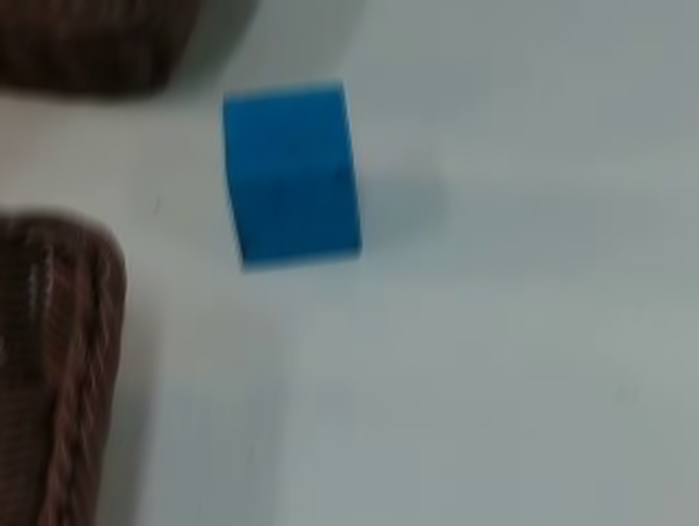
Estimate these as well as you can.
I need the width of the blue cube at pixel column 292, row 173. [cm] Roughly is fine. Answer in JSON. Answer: {"value_cm": 5}
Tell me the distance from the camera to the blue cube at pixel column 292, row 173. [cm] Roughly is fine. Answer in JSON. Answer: {"value_cm": 50}
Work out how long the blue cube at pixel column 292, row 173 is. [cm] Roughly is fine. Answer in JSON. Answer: {"value_cm": 7}
